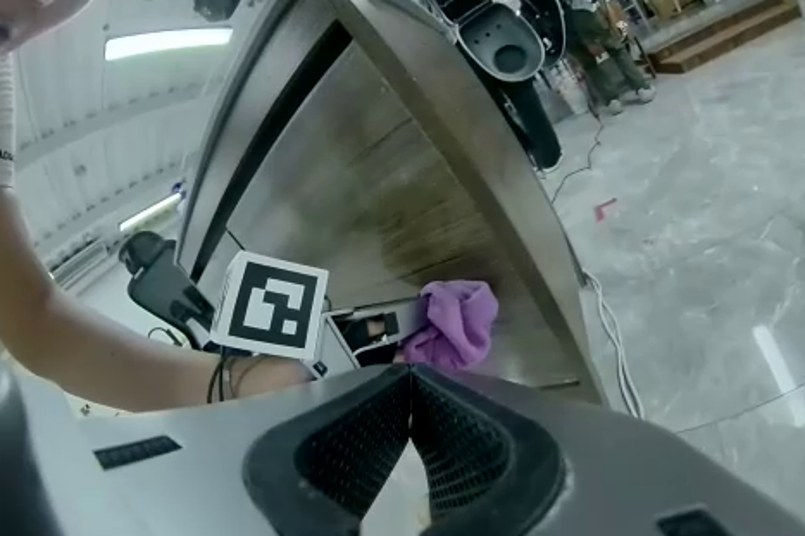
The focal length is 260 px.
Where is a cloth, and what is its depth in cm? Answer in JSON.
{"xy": [452, 324], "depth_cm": 23.0}
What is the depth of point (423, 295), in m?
0.254
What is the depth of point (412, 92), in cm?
18.2
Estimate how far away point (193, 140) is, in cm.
318.4
